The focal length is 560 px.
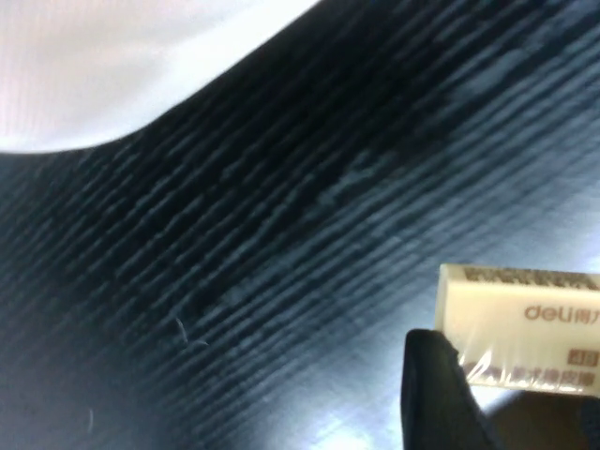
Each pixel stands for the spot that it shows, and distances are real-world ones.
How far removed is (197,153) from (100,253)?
0.044m

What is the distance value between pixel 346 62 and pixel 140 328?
102mm

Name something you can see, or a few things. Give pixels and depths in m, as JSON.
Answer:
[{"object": "tan-yellow eraser", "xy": [525, 323], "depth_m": 0.105}, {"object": "pale pouch fabric", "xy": [113, 66], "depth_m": 0.142}]

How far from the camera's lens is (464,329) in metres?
0.106

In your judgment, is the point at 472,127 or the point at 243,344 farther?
the point at 243,344

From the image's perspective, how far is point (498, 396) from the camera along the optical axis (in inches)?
6.45

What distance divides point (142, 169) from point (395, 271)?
0.078 metres

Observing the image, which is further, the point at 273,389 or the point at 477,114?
the point at 273,389

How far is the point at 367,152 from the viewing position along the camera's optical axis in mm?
155

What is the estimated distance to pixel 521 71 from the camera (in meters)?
0.146

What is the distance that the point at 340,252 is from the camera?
0.543 ft

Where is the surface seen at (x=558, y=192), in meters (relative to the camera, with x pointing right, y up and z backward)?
(0.071, 0.011, -0.154)

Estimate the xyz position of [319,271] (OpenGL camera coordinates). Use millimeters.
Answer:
(7, -12, -168)

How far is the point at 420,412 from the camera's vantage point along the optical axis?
8.1cm

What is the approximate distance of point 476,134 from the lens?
0.497 ft

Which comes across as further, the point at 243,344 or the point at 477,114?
the point at 243,344

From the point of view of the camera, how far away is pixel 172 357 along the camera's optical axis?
0.182 meters

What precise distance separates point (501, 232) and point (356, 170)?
0.144 feet
